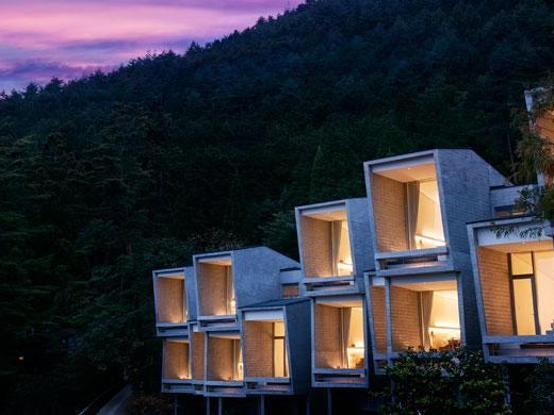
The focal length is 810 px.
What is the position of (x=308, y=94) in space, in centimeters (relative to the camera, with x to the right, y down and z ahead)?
(294, -1061, 7602)

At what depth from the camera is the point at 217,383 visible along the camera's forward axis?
97.7ft

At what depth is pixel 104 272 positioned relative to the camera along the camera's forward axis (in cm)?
4147

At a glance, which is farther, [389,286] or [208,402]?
[208,402]

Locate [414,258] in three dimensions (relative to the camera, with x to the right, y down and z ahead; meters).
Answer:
(3.47, 1.27, 20.43)

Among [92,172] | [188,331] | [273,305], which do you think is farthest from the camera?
[92,172]

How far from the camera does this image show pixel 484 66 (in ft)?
221

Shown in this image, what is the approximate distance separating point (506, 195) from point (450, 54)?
2101 inches

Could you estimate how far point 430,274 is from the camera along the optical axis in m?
20.2

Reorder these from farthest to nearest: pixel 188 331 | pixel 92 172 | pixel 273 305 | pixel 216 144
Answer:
pixel 216 144 > pixel 92 172 > pixel 188 331 > pixel 273 305

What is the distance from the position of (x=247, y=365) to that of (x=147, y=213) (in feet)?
94.7

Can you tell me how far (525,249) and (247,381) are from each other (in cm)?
1210

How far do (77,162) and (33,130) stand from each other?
75.2 feet

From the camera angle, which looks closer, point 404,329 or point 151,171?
point 404,329

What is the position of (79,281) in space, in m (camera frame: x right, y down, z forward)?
(-10.97, 4.11, 45.02)

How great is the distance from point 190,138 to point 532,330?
54175mm

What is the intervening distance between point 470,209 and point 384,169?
7.82 feet

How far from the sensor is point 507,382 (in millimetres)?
17549

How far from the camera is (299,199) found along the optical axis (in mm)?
49823

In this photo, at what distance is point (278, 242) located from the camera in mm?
42220

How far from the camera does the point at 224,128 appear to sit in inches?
2834

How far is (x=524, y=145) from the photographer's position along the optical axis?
13.3 m

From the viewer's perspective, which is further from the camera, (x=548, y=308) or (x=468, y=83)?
(x=468, y=83)
